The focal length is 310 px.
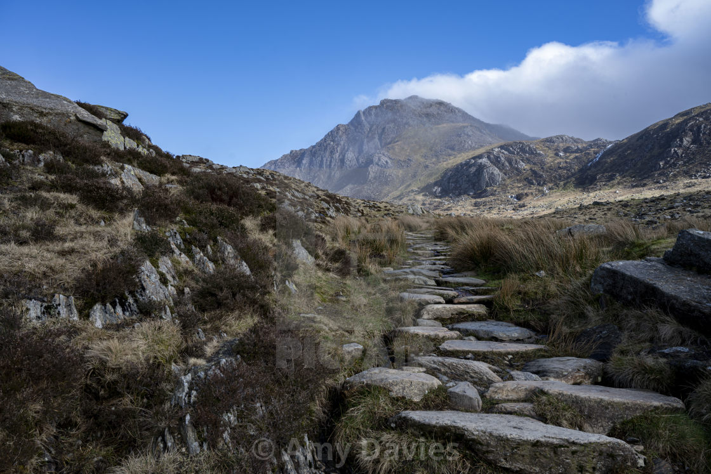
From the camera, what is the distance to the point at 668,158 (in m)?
68.4

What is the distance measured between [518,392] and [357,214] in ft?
63.6

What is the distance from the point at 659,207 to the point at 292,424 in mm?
21298

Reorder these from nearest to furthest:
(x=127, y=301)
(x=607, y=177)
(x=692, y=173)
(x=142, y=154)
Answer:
1. (x=127, y=301)
2. (x=142, y=154)
3. (x=692, y=173)
4. (x=607, y=177)

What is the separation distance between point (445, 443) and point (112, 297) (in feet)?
12.2

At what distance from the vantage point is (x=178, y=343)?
10.5ft

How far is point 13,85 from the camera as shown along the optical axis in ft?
32.1

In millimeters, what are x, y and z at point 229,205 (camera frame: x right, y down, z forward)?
(-3575, -901, 8672)

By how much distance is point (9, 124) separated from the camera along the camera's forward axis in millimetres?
7020

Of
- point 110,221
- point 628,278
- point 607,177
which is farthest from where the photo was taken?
point 607,177

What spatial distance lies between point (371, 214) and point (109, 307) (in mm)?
21964

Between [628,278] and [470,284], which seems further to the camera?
[470,284]

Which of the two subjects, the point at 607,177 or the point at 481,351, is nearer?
the point at 481,351

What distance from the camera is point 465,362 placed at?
3.56 m

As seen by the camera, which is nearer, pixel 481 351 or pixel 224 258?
pixel 481 351

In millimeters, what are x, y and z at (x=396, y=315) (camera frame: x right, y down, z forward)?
(730, 1392, 5449)

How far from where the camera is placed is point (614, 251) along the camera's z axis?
20.4 ft

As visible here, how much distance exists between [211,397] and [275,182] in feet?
71.5

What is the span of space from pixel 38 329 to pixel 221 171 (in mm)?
19403

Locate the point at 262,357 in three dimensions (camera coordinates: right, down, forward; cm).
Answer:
(-100, 130, 329)

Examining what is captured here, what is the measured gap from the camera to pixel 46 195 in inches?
199

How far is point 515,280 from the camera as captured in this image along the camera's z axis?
19.2ft

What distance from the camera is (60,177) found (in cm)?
573
